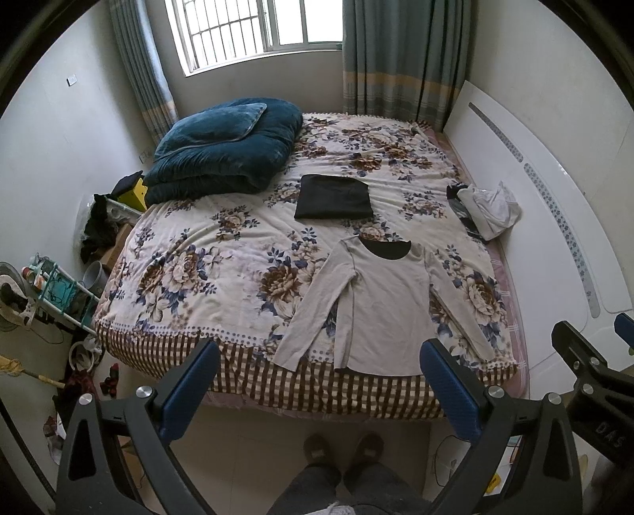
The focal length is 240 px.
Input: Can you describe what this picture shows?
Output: It shows a bedroom seen from above a pair of dark grippers, with clothes and bedding on a patterned bed, curtains by a barred window, and someone's shoes on the floor below.
Input: Tell me the distance from the camera to the folded black garment at (335, 196).
Output: 38.2 inches.
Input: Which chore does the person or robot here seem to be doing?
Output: Clothes seem to be getting folded on a bed.
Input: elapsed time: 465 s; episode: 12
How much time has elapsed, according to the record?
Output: 465 s
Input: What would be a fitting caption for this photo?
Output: A light long-sleeved top lies spread out on a flower-patterned bed.
Input: Is it the flowered bed at (206, 261) or the spot at pixel (340, 121) that's farther from the camera?
Output: The spot at pixel (340, 121).
Input: Which is closer to the camera if you compare the spot at pixel (403, 217) and the spot at pixel (237, 93)?
Output: The spot at pixel (403, 217).
